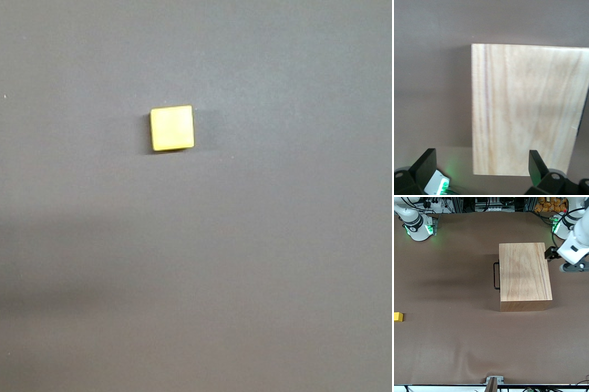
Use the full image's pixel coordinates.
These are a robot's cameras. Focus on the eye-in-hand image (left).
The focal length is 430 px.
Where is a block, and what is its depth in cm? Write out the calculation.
Location: (171, 129)
Opposite edges: (170, 106), (174, 149)
Size in pixels = sqrt((174 - 170)^2 + (149 - 106)^2) = 43 px
Real size: about 5.2 cm
Depth = focal length * real size / size in pixels = 430 * 5.2 / 43 = 52.0 cm
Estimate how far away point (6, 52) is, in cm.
55.0
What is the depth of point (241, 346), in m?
0.642
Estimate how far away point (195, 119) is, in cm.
56.5
